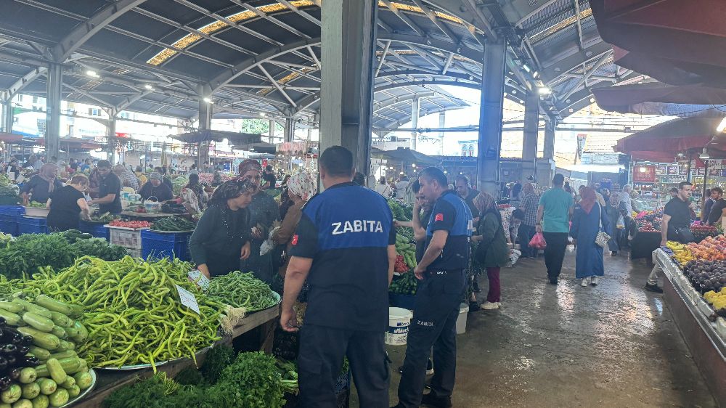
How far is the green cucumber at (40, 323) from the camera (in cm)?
211.7
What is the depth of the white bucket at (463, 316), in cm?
571.5
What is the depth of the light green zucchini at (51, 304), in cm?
235.5
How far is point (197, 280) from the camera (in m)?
3.365
